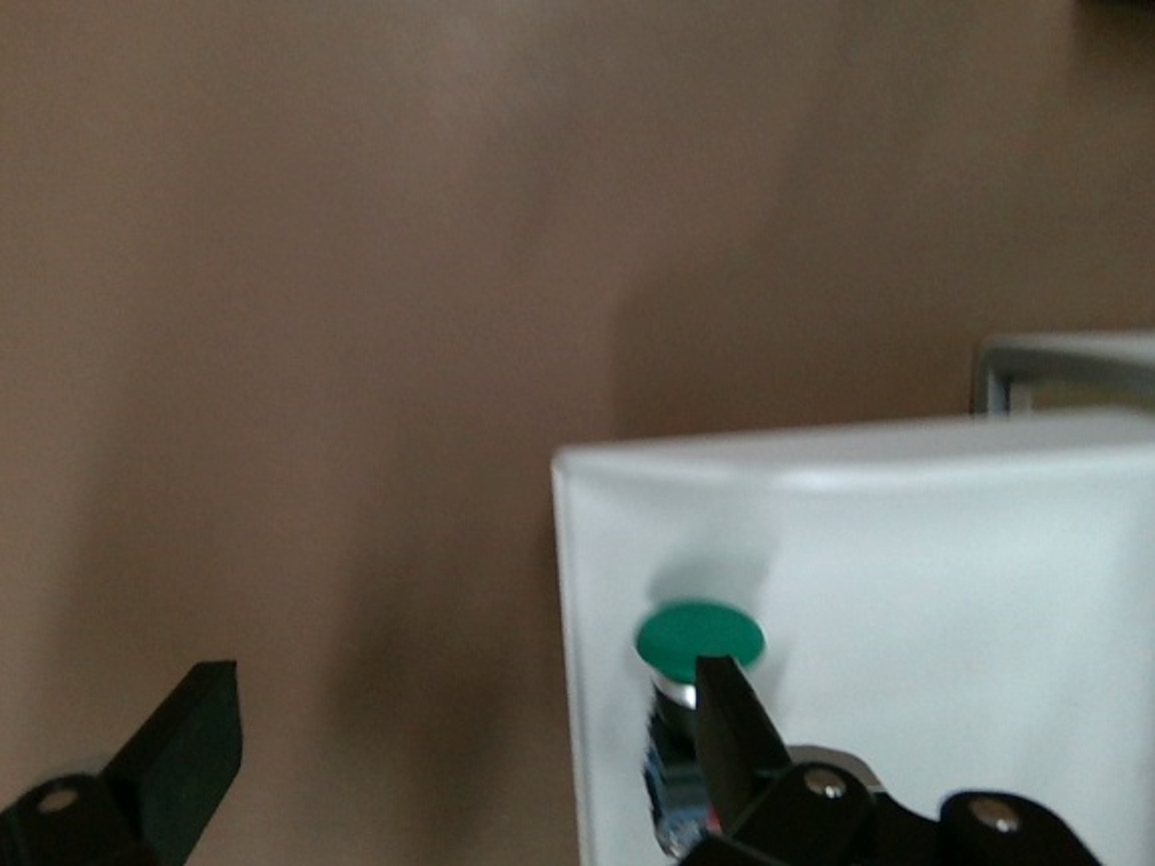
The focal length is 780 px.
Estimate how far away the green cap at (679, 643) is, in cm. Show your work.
Actual size ≈ 3.4 cm
Endpoints: (641, 656), (752, 621)
Size in pixels = √((752 - 641)² + (656 - 621)²) = 116 px
Distance = focal length × actual size / size in pixels = 780 × 3.4 / 116 = 22.9 cm
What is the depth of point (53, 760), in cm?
35.2
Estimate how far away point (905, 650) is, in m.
0.235
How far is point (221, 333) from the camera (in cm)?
31.7
